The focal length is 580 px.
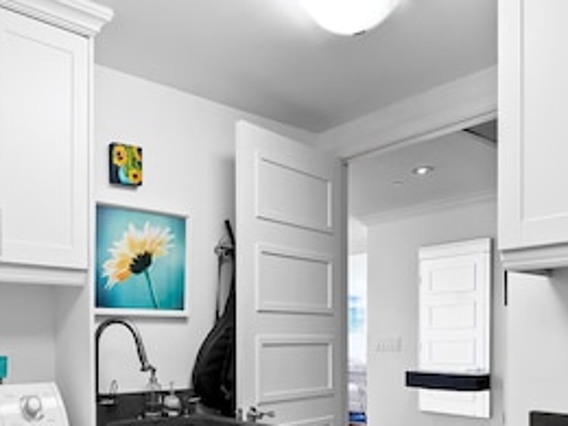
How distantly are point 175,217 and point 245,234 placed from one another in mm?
337

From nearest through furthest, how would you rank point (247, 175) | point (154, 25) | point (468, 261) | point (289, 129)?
point (154, 25) → point (247, 175) → point (289, 129) → point (468, 261)

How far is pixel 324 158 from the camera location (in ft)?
10.8

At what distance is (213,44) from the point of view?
8.20 ft

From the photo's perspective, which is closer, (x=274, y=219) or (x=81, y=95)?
(x=81, y=95)

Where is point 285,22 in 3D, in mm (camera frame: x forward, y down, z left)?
(2385, -678, 32)

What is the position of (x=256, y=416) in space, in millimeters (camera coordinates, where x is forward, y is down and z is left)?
(2493, 902, 125)

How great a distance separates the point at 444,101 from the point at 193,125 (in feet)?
3.81

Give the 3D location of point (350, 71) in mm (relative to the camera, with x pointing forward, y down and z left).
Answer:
(2850, -590, -248)

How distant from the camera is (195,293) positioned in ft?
9.00

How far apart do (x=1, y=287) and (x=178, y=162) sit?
1.10m

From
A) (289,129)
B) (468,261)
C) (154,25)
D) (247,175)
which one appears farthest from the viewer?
(468,261)

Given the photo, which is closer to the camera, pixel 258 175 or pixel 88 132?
pixel 88 132

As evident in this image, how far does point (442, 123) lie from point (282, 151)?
28.9 inches

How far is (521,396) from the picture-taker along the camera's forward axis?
2107mm

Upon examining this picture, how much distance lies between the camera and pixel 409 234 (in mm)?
5484

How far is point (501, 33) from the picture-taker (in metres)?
1.99

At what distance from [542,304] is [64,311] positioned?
165 cm

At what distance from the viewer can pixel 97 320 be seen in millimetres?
2301

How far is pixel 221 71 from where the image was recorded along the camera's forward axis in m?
2.73

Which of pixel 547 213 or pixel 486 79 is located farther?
pixel 486 79

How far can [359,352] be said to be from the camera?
8.39m

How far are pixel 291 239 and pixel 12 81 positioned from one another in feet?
5.13
